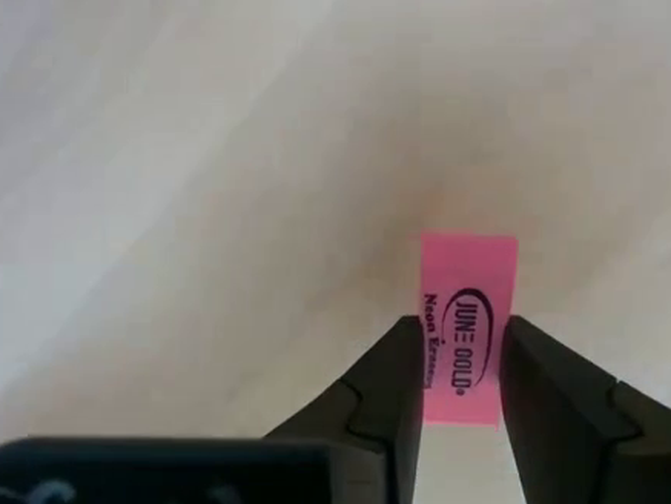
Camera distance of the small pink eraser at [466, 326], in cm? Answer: Somewhere near 10.4 cm.
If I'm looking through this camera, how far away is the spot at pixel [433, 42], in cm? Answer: Estimated at 12.5 cm.
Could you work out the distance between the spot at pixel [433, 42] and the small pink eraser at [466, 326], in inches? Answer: Around 2.9 in, point to point.
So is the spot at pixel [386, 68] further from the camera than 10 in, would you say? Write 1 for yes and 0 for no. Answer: 0
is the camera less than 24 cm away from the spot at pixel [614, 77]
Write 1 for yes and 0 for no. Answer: 1
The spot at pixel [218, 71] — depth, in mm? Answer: I'd say 135 mm.
